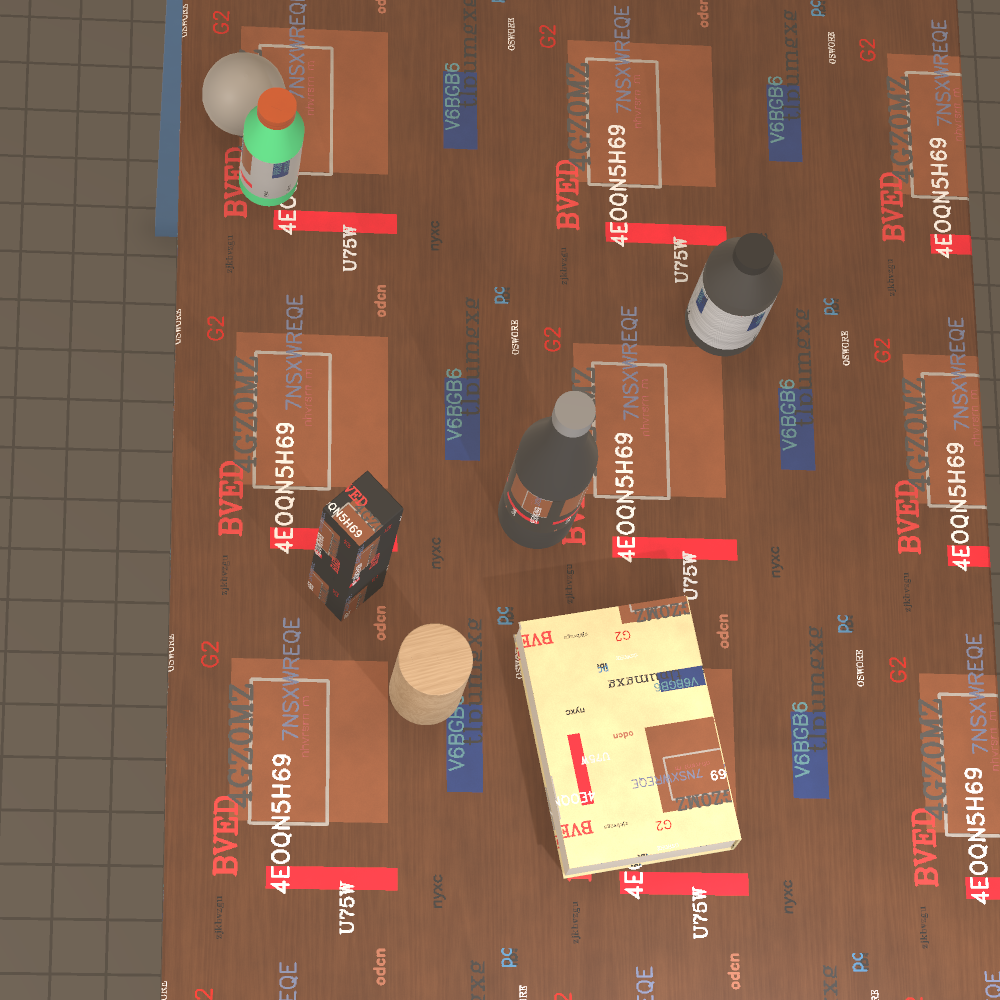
The distance between the camera and the book near (626, 736) comes out to 2.65 meters.
The distance from the bottle near (734, 295) to the ball near (237, 88) is 0.43 meters.
The real-world distance between the book near (626, 736) and the point at (722, 758) is approximately 0.08 meters.
Along the camera's viewing axis, the bottle near (734, 295) is 2.70 meters out.
